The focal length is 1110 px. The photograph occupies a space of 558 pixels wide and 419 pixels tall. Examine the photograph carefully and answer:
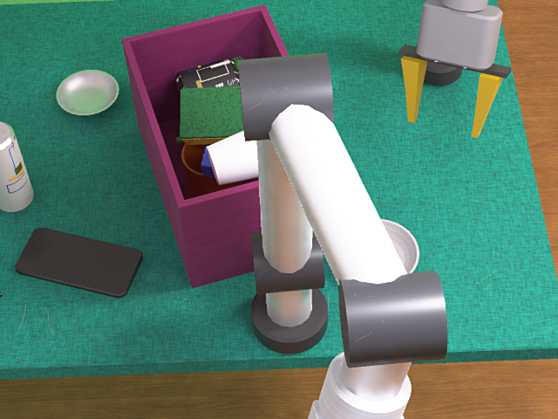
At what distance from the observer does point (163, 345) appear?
1.39 meters

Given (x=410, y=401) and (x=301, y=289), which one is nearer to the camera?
(x=301, y=289)

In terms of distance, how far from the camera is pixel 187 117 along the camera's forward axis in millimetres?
1443

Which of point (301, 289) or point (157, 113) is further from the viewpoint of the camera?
point (157, 113)

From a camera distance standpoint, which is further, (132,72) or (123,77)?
(123,77)

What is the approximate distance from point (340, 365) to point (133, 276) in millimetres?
547

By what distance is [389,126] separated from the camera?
159.9cm

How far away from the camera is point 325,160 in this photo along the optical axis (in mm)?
941

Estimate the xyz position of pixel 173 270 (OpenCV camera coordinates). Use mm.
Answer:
(-137, 79, 1457)

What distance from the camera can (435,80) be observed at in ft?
5.35

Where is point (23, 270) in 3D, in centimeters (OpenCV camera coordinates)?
(-33.3, 7.9, 145.3)

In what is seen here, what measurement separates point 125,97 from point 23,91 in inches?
6.10

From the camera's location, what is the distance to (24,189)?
150.0 centimetres

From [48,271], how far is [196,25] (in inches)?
14.97

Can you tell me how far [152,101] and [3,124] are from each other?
22.5 centimetres

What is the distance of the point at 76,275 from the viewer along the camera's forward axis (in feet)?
4.74

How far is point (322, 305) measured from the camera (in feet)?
4.51
